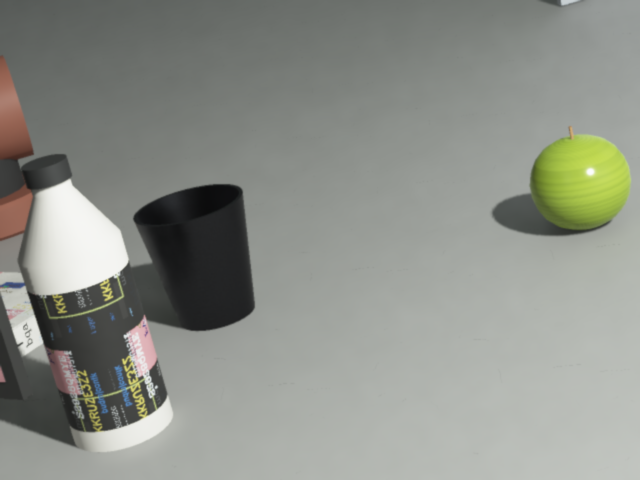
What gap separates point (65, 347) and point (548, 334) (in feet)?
1.046

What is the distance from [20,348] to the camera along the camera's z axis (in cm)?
117.8

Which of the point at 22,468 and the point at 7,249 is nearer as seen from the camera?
the point at 22,468

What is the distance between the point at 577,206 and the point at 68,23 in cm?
172.3

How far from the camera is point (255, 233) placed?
1334 millimetres

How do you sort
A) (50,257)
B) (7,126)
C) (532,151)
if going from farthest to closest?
1. (7,126)
2. (532,151)
3. (50,257)

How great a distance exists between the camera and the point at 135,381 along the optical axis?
38.32 inches

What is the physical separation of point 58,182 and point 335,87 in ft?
2.842

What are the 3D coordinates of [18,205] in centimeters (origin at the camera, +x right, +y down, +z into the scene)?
(-30.1, -3.4, 149.0)

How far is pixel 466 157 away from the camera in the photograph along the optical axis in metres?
1.402

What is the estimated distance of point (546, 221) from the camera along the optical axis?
3.923ft

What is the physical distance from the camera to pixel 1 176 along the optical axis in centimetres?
150.6

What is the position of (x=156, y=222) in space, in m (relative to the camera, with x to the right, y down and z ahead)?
(-0.128, -0.014, 1.166)

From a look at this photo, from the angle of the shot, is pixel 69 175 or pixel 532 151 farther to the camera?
pixel 532 151

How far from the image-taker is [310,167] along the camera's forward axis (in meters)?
1.488

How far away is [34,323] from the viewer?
1.189m

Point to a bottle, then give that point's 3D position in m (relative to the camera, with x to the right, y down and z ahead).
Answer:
(89, 314), at (-0.147, 0.047, 0.949)

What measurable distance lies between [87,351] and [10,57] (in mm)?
1615
